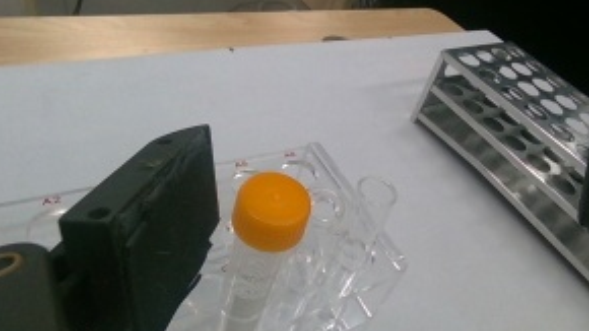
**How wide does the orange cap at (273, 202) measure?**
0.020 m.

